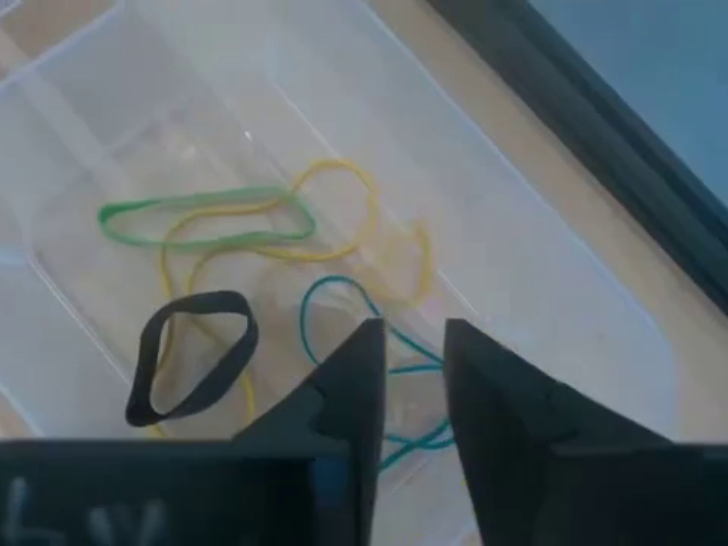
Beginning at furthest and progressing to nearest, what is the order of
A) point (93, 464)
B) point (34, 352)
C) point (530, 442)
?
point (34, 352) → point (530, 442) → point (93, 464)

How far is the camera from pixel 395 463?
18.7 centimetres

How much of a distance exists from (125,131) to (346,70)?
9.4cm

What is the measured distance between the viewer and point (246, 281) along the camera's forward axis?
19.2cm

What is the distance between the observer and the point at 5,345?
0.180 m

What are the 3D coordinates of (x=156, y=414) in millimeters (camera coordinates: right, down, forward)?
(-75, 51, 177)

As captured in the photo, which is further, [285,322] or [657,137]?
[657,137]

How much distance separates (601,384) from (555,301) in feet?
0.125

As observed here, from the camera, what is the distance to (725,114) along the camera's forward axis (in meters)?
0.226

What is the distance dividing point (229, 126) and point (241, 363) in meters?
0.096

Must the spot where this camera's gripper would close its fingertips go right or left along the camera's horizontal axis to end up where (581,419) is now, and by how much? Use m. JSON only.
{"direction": "right", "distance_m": 0.019}

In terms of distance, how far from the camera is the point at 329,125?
0.206 m

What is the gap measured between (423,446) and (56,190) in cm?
17.4

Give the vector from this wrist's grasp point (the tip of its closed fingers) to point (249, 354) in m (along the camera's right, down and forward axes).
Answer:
(-0.053, 0.012, 0.075)

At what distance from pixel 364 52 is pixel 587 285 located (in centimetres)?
13.7

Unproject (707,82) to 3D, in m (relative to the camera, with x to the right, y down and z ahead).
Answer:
(0.159, -0.088, 0.227)

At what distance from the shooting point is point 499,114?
0.704 ft

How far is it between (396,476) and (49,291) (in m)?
0.149

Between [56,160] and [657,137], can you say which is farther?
[657,137]

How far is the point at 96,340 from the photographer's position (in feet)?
0.603

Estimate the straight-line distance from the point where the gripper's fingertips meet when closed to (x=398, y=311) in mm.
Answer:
87

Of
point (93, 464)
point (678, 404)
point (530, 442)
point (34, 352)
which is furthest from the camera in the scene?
point (678, 404)

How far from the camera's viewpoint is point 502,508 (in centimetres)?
7.4

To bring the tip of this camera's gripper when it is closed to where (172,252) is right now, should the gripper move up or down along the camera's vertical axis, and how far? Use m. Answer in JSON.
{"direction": "up", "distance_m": 0.027}

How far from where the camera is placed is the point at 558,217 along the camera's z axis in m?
0.210

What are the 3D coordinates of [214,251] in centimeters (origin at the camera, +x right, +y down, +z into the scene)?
(-5.9, -0.9, 19.3)

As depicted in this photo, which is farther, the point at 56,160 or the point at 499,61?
the point at 499,61
